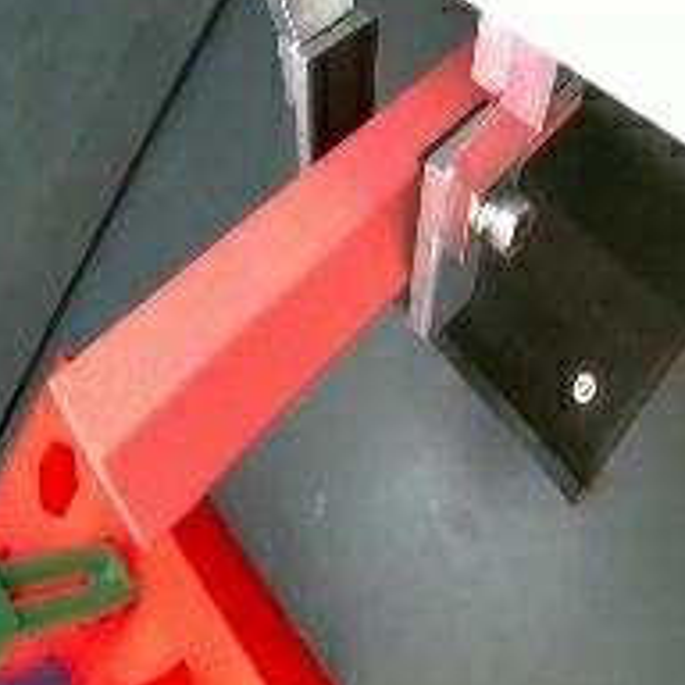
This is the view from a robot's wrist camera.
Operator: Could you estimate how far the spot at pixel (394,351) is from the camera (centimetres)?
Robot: 31 centimetres.
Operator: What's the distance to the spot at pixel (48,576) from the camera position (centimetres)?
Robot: Its depth is about 28 centimetres.
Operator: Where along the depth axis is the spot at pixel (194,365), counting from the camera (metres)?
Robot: Roughly 0.11 metres from the viewpoint.
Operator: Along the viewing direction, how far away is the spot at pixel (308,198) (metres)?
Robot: Somewhere near 0.13 metres.
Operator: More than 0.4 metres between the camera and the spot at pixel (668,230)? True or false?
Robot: false
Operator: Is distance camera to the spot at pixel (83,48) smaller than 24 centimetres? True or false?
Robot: false
